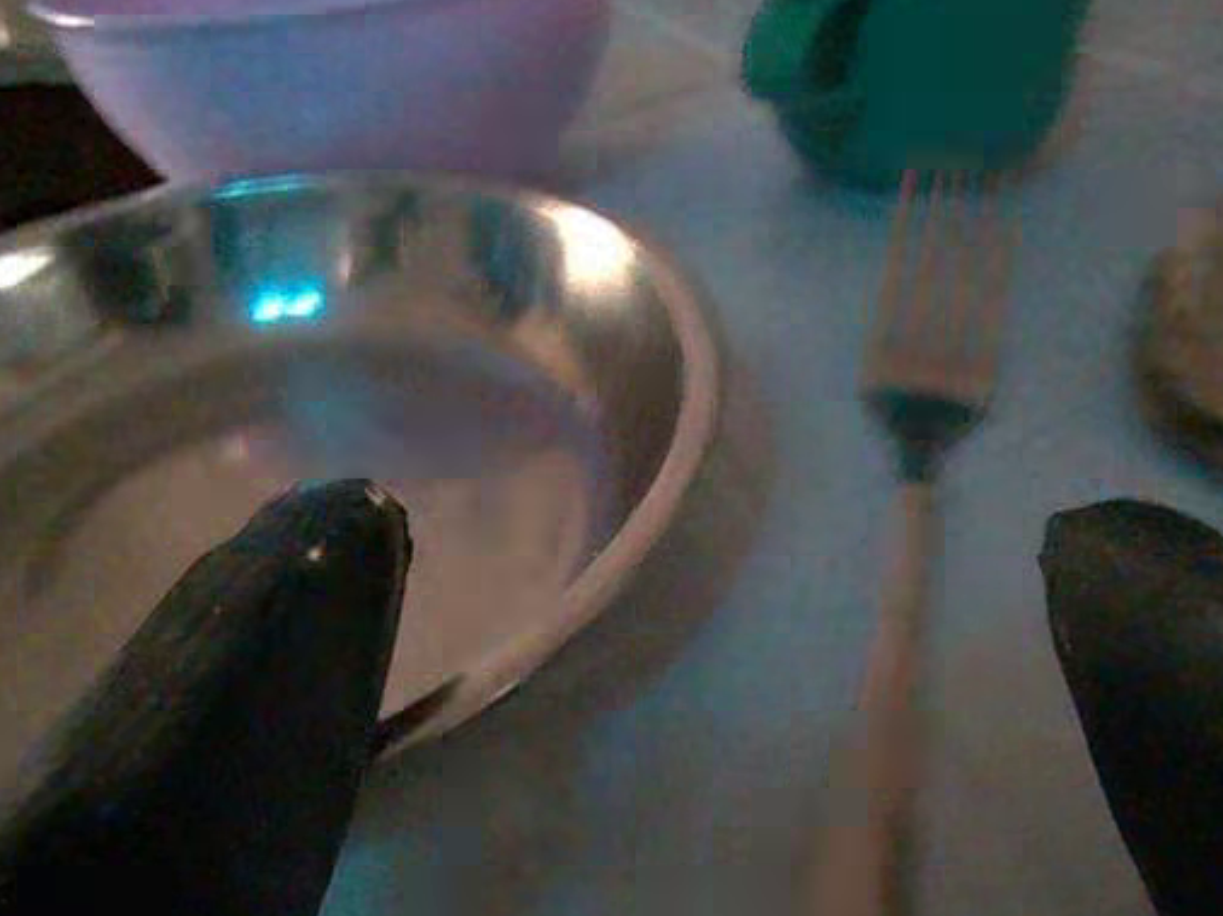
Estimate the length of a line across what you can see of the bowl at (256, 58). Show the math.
True size ≈ 12.4 cm
Edges: (66, 60), (600, 56)
Size in pixels = √((600 − 66)² + (60 − 56)²) = 534 px
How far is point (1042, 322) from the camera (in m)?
0.18
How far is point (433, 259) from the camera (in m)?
0.19
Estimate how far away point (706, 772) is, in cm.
11.5
